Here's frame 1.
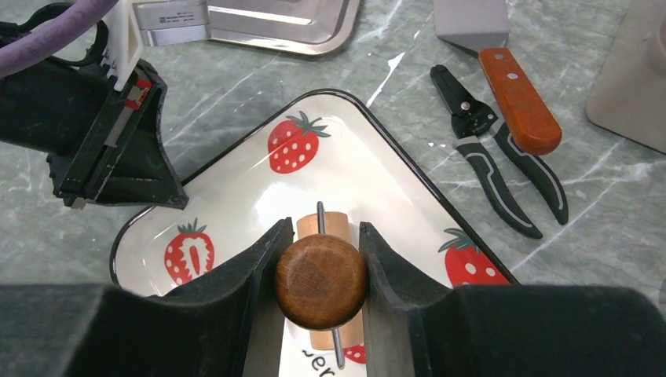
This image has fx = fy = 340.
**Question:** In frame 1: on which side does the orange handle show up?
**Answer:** right

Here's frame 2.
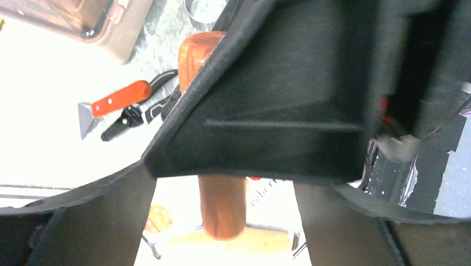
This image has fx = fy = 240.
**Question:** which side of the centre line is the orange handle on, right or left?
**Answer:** left

